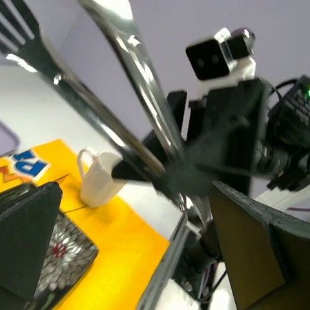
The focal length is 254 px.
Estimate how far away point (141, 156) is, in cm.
18.7
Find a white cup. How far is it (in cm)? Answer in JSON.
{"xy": [99, 177], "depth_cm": 50.3}
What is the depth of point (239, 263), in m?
0.102
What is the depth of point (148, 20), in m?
0.786
